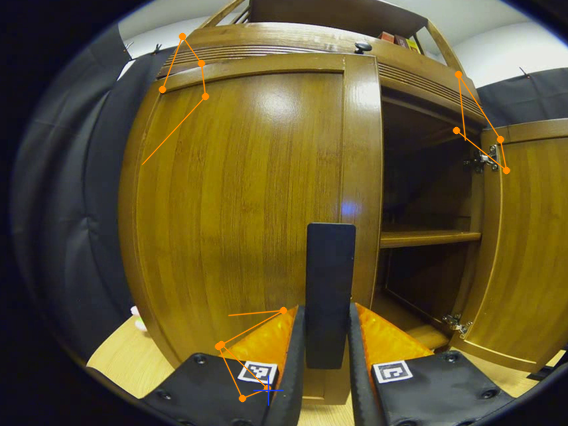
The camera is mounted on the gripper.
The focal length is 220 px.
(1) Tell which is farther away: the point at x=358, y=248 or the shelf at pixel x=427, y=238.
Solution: The shelf at pixel x=427, y=238
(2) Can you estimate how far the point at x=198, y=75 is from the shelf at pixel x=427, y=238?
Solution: Around 0.382 m
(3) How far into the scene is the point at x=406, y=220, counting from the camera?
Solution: Around 0.502 m
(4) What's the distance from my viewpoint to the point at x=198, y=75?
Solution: Around 0.173 m
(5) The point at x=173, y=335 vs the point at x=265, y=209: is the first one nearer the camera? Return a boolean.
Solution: False
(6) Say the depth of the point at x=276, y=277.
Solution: Around 0.162 m
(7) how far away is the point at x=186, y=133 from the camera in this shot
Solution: Around 0.177 m
